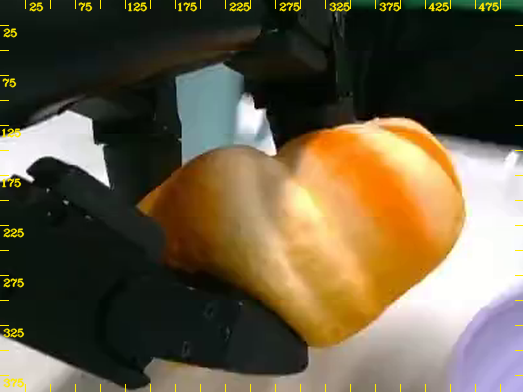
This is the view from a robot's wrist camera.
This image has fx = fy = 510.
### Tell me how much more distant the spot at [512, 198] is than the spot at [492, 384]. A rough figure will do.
about 7 in

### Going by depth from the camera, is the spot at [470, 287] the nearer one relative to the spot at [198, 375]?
no

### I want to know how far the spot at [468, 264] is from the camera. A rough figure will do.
about 11 in

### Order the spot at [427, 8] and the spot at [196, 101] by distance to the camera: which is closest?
the spot at [196, 101]

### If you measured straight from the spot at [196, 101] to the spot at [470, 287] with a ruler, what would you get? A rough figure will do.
about 7 in

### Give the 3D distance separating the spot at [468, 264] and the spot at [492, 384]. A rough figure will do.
about 4 in

